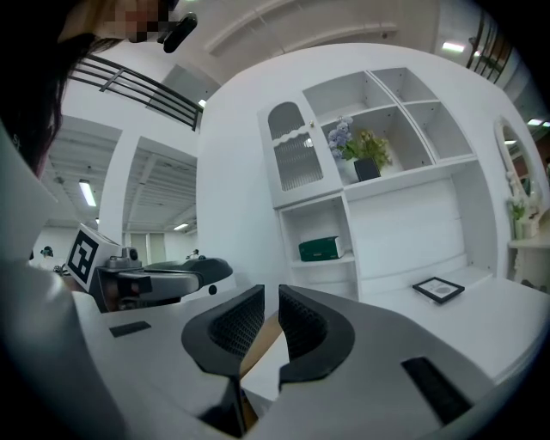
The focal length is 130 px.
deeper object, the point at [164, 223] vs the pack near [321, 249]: the point at [164, 223]
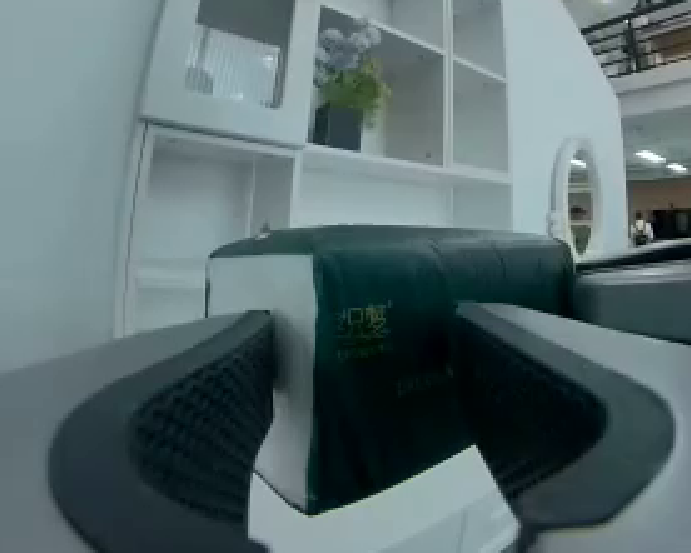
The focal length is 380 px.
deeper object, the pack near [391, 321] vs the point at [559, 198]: the point at [559, 198]
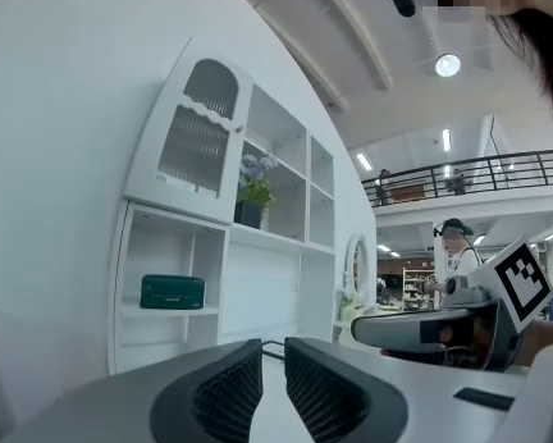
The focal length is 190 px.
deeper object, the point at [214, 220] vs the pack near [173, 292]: the point at [214, 220]
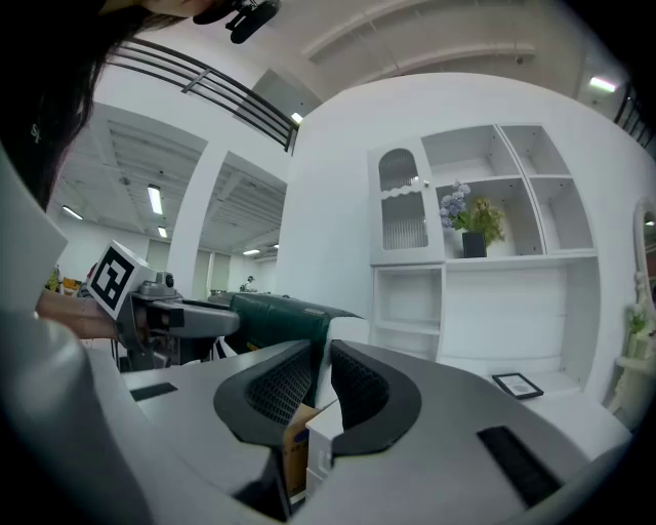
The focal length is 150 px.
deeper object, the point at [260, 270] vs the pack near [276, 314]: the point at [260, 270]
